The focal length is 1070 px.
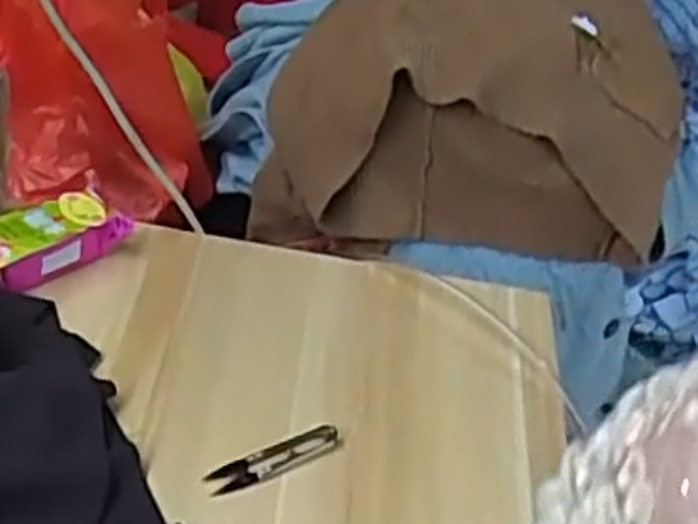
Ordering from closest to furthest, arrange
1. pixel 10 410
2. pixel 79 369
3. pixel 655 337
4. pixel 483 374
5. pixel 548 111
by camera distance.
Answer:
pixel 10 410 → pixel 79 369 → pixel 483 374 → pixel 548 111 → pixel 655 337

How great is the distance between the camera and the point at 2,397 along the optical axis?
68.9 centimetres

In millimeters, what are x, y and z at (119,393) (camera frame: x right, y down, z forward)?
(-164, 94, 755)

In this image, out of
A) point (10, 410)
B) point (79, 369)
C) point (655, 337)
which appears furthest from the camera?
point (655, 337)

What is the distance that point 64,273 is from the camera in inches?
32.99

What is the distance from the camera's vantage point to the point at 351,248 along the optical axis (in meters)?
1.018

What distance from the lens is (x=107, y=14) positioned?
1.027 meters

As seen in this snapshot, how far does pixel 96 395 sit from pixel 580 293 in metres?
0.523

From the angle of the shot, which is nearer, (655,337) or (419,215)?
(419,215)

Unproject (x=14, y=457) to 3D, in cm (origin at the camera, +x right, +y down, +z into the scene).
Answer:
(-21.1, 12.3, 66.0)

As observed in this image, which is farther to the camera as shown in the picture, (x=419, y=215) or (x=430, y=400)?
(x=419, y=215)

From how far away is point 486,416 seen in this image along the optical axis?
81.4 cm

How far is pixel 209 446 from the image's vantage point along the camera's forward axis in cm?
74.4

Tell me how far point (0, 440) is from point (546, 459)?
38.2 cm

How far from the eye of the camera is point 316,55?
1014 millimetres

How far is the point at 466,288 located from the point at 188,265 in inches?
9.43

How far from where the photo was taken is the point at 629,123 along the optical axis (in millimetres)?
1001

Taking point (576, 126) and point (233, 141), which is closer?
point (576, 126)

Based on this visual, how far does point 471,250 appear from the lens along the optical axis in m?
1.000

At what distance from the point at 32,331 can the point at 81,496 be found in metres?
0.152

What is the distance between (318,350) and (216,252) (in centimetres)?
13.7

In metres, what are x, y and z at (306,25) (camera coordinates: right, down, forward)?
(-0.046, -0.254, 1.138)
